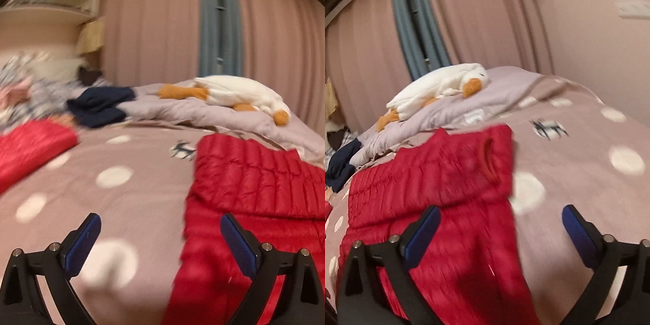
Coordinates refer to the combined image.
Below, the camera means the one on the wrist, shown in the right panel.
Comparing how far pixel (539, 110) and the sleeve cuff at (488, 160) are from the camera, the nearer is the sleeve cuff at (488, 160).
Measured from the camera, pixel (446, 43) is 96.0 cm away.
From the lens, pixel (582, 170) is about 20.7 cm away.
